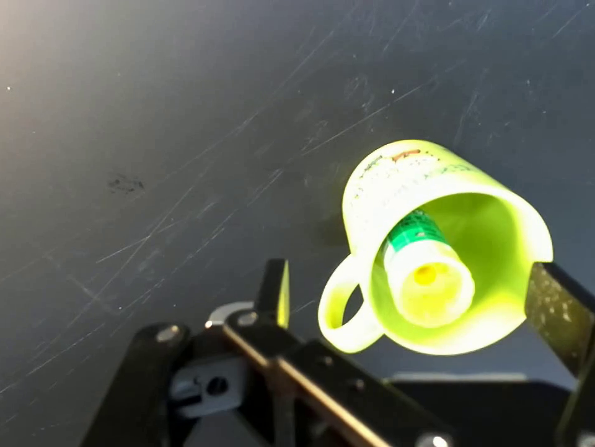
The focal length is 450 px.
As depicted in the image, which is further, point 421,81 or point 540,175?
point 540,175

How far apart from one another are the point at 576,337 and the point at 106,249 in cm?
26.4

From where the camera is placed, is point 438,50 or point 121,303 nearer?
point 438,50

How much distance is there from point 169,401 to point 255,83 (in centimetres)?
20.5

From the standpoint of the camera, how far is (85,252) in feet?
0.98

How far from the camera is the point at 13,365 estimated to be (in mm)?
330

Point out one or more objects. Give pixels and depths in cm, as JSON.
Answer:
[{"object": "bottle", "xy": [426, 264], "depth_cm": 17.6}, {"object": "yellow mug", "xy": [411, 180], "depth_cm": 20.5}]

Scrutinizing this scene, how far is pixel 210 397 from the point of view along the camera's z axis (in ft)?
0.38

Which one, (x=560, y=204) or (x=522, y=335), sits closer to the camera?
(x=560, y=204)

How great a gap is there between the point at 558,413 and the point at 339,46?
21.7 centimetres

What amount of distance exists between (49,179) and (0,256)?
6.4 centimetres

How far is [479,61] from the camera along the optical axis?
256mm

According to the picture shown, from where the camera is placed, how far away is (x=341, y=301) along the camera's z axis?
0.919ft

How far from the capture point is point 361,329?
0.761 ft

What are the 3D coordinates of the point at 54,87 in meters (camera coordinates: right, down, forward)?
(-0.133, -0.074, 0.259)

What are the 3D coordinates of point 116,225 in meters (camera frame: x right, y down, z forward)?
(-0.112, 0.001, 0.291)

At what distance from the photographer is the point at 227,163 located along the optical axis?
0.909 feet

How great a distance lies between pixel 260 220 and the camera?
11.49 inches
